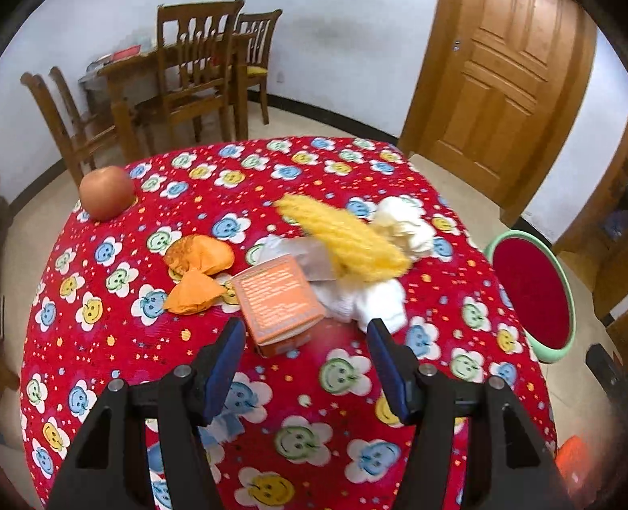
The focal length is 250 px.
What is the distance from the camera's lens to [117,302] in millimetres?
166

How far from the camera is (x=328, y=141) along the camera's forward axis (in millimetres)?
377

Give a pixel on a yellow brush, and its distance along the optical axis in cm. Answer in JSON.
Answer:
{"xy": [344, 238], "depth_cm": 13.6}

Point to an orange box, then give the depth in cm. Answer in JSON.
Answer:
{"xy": [277, 304], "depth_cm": 14.2}

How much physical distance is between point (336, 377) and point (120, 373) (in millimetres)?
168

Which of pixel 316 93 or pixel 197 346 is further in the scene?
pixel 316 93

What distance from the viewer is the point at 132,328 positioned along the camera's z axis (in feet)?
0.512

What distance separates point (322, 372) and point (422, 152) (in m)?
1.873

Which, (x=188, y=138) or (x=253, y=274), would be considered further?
(x=188, y=138)

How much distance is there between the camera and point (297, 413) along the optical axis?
138 mm

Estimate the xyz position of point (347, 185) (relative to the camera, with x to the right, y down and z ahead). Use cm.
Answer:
(4.2, -8.8, 30.2)

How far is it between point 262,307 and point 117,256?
0.607 feet

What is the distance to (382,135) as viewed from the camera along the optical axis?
1552mm

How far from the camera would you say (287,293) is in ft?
0.482

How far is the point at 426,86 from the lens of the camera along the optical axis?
45.18 inches

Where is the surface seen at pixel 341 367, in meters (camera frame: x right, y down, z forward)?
(0.020, 0.080, 0.162)

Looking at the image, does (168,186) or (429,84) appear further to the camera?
(429,84)

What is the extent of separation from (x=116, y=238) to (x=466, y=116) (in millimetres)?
1860

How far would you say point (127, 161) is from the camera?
33.82 inches
